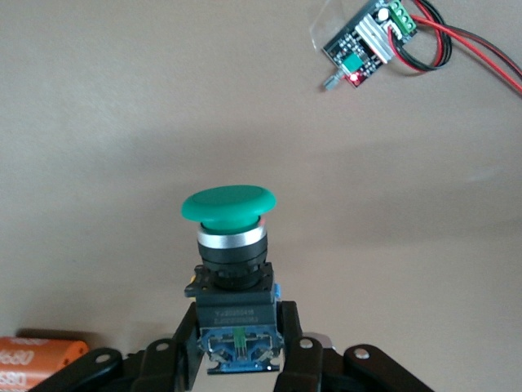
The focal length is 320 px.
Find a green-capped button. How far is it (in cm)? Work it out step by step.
Pixel: (227, 210)
Edge pixels: (181, 212), (274, 206)
Size in pixels = sqrt((274 - 181)^2 + (212 - 206)^2) = 93 px
Physical size ≈ 3.7 cm
Distance = focal length * physical size / size in pixels = 320 * 3.7 / 93 = 12.7 cm
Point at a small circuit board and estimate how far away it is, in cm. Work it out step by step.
Pixel: (360, 48)
Edge pixels: (344, 26), (382, 64)
Size in pixels = sqrt((382 - 344)^2 + (64 - 26)^2) = 54 px
Physical size ≈ 3.5 cm
Distance = focal length * physical size / size in pixels = 320 * 3.5 / 54 = 20.7 cm
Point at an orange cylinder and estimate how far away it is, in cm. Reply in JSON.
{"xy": [29, 359], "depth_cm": 28.7}
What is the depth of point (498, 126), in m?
0.217
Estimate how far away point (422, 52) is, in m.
0.205
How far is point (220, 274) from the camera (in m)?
0.126
